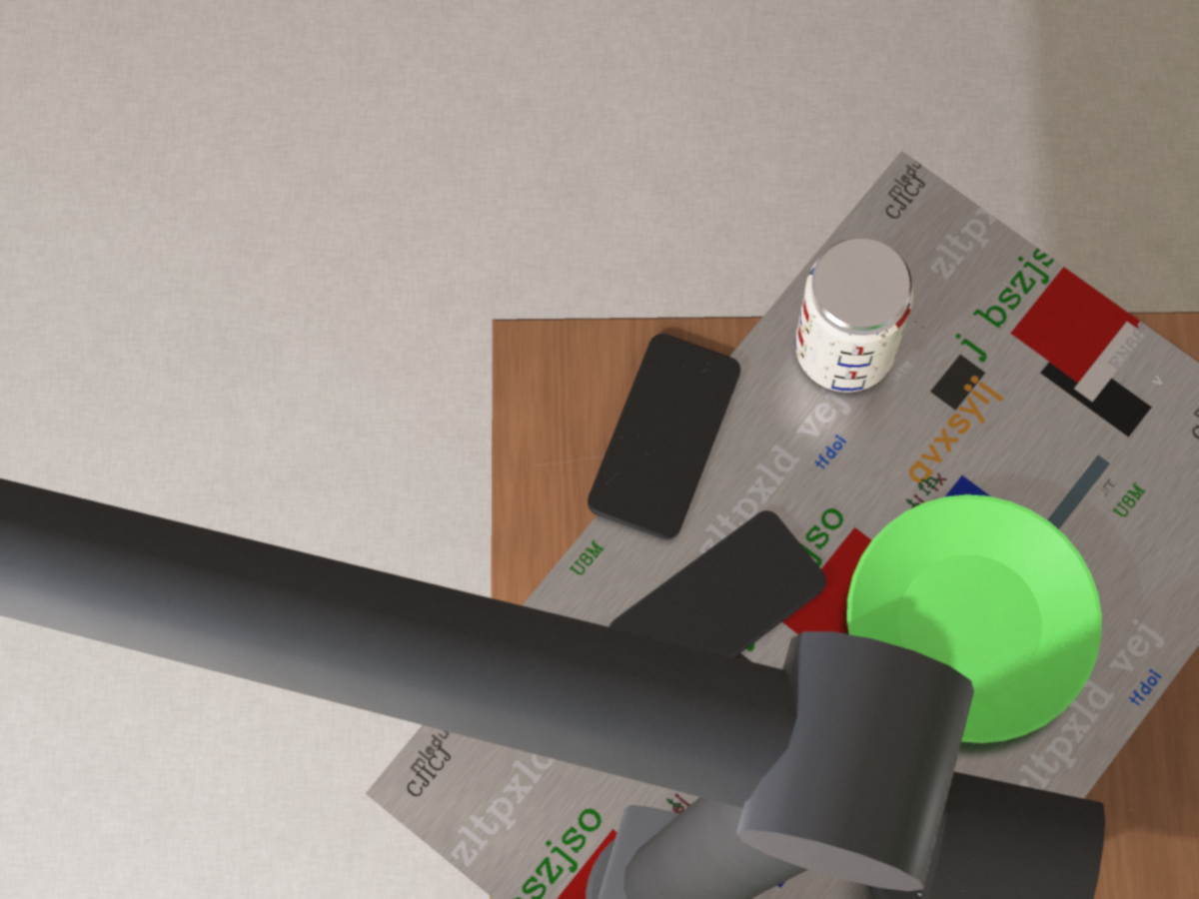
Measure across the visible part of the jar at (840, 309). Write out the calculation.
Real size ~ 7.6 cm
Edge pixels: (803, 298), (904, 330)
Apparent size = sqrt((904 - 803)**2 + (330 - 298)**2) = 106 px
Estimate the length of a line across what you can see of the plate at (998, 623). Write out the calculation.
Real size ~ 18.4 cm
Edge pixels: (891, 521), (1075, 697)
Apparent size = sqrt((1075 - 891)**2 + (697 - 521)**2) = 255 px
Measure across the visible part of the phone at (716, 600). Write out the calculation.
Real size ~ 7.4 cm
Edge pixels: (690, 564), (749, 644)
Apparent size = sqrt((749 - 690)**2 + (644 - 564)**2) = 99 px
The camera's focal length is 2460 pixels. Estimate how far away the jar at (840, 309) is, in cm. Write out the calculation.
Distance = focal length * real size / apparent size = 2460 * 7.6 / 106 = 176.4 cm
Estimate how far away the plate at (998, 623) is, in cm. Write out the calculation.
Distance = focal length * real size / apparent size = 2460 * 18.4 / 255 = 177.5 cm
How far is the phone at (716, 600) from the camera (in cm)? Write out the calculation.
Distance = focal length * real size / apparent size = 2460 * 7.4 / 99 = 183.9 cm
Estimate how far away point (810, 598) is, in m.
1.813
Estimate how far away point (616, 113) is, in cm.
272.1
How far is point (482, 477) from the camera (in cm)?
259.7
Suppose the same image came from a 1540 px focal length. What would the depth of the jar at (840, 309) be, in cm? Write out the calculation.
Distance = focal length * real size / apparent size = 1540 * 7.6 / 106 = 110.4 cm
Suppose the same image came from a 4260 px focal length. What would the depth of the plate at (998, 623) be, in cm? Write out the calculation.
Distance = focal length * real size / apparent size = 4260 * 18.4 / 255 = 307.4 cm
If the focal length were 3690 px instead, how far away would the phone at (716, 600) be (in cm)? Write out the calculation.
Distance = focal length * real size / apparent size = 3690 * 7.4 / 99 = 275.8 cm
